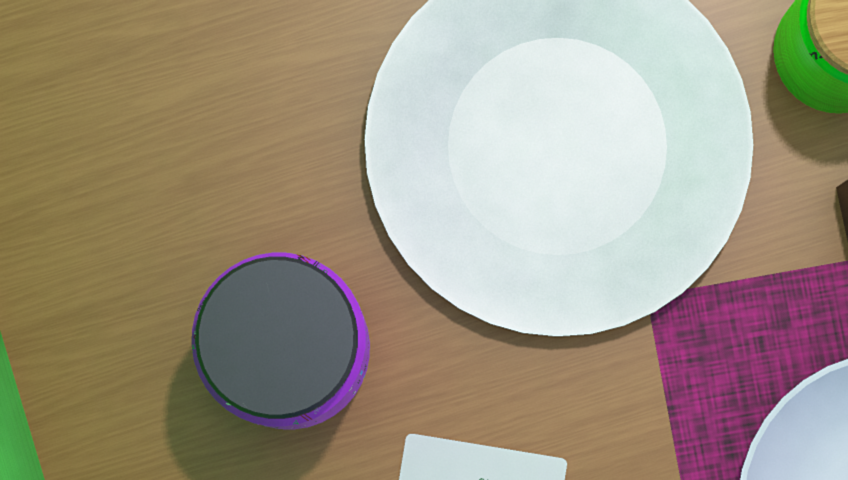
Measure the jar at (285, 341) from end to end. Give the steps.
True size: about 8.7 cm
Edge pixels: (192, 341), (369, 341)
Size in the image = 369 - 192 = 177 px
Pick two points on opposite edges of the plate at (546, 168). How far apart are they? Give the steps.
True size: about 20.1 cm
Edge pixels: (367, 168), (750, 168)
Size in the image = 750 - 367 = 383 px
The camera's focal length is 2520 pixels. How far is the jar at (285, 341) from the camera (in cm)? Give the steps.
Depth = focal length * true size / size in the image = 2520 * 8.7 / 177 = 123.9 cm
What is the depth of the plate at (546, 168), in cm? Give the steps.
Depth = focal length * true size / size in the image = 2520 * 20.1 / 383 = 132.3 cm
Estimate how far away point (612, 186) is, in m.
1.337
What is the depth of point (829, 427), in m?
1.321
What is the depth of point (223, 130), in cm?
134.4
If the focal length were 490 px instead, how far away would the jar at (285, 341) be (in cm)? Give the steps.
Depth = focal length * true size / size in the image = 490 * 8.7 / 177 = 24.1 cm
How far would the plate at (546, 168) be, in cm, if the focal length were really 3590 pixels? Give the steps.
Depth = focal length * true size / size in the image = 3590 * 20.1 / 383 = 188.4 cm
